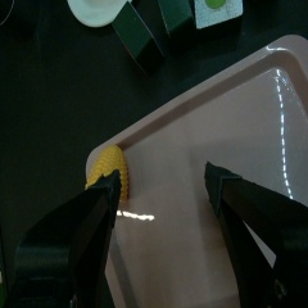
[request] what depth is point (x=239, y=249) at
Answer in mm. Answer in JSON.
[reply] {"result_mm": 108}
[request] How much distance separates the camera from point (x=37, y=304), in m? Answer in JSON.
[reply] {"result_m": 0.065}
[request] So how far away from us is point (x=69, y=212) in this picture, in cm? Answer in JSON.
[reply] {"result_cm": 9.0}
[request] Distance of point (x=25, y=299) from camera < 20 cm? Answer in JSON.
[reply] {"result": true}
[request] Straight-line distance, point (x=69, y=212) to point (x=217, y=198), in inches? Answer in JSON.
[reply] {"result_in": 3.4}
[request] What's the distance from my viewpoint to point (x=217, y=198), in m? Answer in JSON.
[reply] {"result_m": 0.126}
